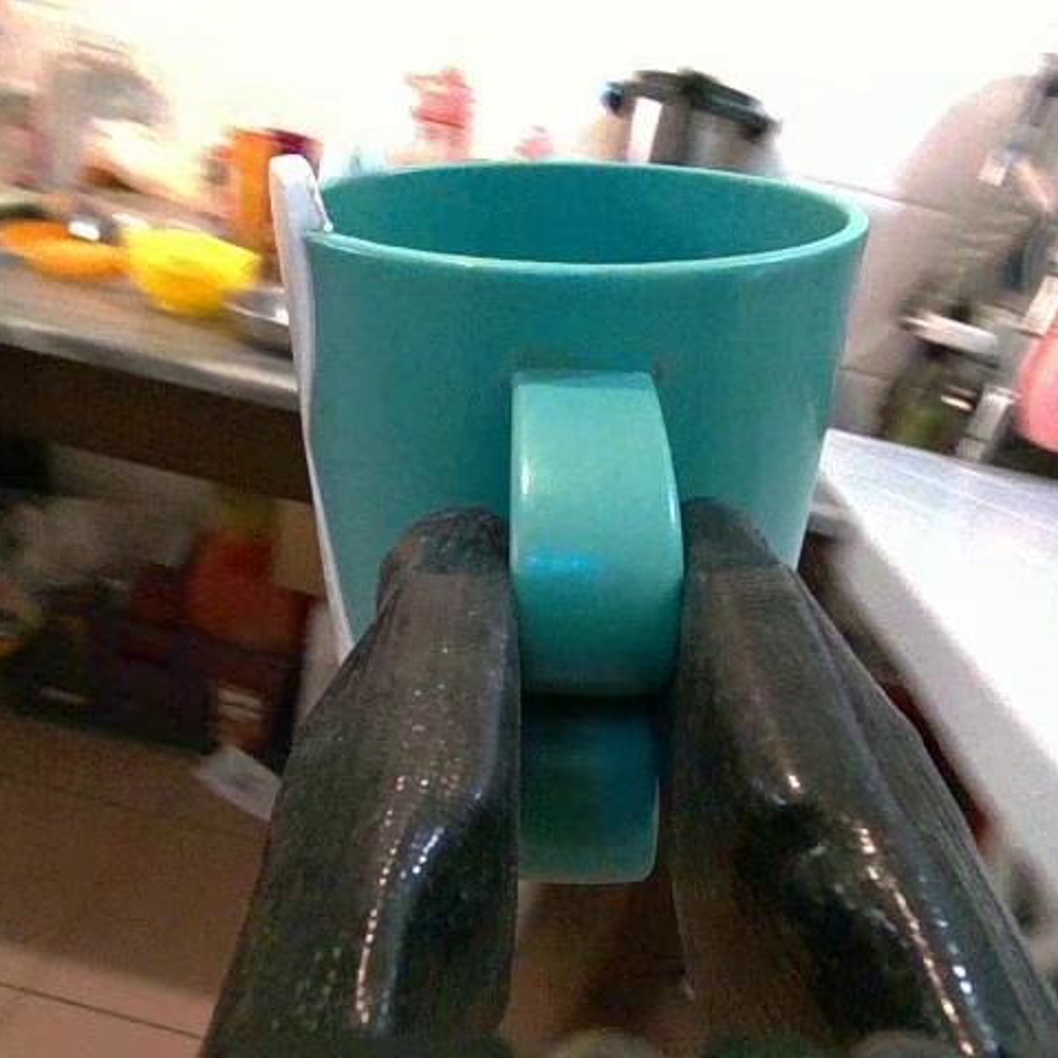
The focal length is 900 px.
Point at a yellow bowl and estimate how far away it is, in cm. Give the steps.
Pixel: (188, 274)
Edge pixels: (131, 273), (256, 273)
Size in pixels = 256 − 131 = 125 px
True size ≈ 10.3 cm
Distance from the camera = focal length × true size / size in pixels = 900 × 10.3 / 125 = 74.2 cm
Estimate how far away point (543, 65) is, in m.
1.102
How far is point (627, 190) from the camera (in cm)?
16.2
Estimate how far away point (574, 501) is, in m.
0.080
